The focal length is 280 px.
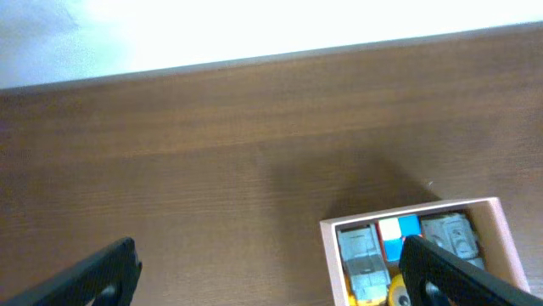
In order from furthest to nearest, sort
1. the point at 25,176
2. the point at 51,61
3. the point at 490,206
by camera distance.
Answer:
the point at 25,176 → the point at 51,61 → the point at 490,206

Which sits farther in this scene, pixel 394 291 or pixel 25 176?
pixel 25 176

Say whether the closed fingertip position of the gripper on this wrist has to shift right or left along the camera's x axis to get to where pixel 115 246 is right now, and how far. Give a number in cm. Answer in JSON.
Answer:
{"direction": "left", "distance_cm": 4.7}

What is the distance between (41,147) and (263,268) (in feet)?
1.359

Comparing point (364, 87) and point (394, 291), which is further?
point (364, 87)

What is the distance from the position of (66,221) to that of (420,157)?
1.823 feet

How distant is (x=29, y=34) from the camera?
0.360m

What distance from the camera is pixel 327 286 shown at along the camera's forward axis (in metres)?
0.386

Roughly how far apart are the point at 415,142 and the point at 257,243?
28.5cm

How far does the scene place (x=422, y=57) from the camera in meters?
0.453

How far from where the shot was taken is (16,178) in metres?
0.446

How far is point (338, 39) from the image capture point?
0.448 m

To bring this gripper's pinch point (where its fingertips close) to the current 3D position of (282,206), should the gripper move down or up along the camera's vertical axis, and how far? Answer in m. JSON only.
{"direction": "down", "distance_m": 0.046}

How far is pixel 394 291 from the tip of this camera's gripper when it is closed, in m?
0.318

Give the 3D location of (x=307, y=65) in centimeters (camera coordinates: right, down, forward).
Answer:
(6.1, -14.5, 46.1)

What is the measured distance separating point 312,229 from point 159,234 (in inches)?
9.02

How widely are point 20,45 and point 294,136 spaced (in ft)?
1.335

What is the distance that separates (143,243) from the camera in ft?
1.354

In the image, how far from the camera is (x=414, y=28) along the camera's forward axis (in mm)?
443

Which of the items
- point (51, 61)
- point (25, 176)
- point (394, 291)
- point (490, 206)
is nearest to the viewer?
point (490, 206)

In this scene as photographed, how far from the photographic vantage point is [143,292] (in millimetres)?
397

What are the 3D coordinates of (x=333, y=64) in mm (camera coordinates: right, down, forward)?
(104, -148, 459)

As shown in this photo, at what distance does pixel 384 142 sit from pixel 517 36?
29.3 cm

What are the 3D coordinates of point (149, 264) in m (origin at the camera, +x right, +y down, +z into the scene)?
(-0.180, 0.165, 0.405)

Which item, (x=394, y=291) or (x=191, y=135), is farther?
(x=191, y=135)

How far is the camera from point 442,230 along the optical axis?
0.328 metres

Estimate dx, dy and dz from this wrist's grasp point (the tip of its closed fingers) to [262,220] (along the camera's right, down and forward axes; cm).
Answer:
(-1.2, 6.7, 31.5)
